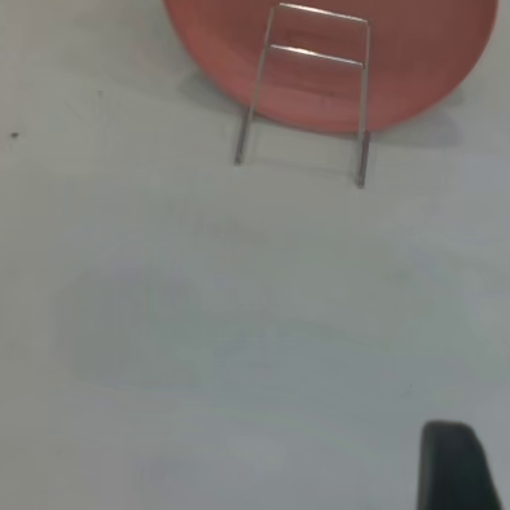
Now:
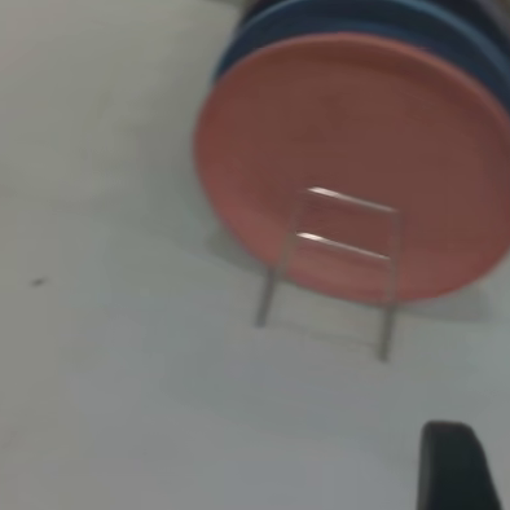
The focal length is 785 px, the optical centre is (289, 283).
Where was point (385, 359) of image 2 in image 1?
[363, 186]
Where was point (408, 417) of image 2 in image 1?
[389, 236]
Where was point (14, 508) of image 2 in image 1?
[15, 338]
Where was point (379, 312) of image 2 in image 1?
[355, 143]
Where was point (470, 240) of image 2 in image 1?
[440, 54]
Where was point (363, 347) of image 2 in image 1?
[341, 177]
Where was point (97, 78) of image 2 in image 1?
out of view
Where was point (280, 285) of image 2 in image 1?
[256, 122]
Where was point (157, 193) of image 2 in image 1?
[124, 45]
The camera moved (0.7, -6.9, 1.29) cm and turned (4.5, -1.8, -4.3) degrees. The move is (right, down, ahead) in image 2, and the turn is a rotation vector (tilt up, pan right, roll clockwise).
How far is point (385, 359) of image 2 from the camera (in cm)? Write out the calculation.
In image 1: (363, 186)
Lens distortion: small
Corrected for the turn = (363, 186) rotated by (-4.5, 1.8, 4.3) degrees = (392, 255)
Disparity in y = 255 - 359 = -104 px
Pixels from centre = 255 - 283 = -28 px
Depth = (focal length · move down - pixels from centre · move ahead) / disparity = (785 · (-6.9) - (-28) · 1.29) / (-104) = (-5416.5 - (-36.12)) / (-104) = -5380.38 / (-104) = 51.7 cm
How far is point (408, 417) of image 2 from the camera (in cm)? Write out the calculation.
In image 1: (389, 236)
Lens distortion: small
Corrected for the turn = (389, 236) rotated by (-4.5, 1.8, 4.3) degrees = (415, 306)
Disparity in y = 306 - 417 = -111 px
Pixels from centre = 306 - 283 = 23 px
Depth = (focal length · move down - pixels from centre · move ahead) / disparity = (785 · (-6.9) - 23 · 1.29) / (-111) = (-5416.5 - 29.67) / (-111) = -5446.17 / (-111) = 49.1 cm
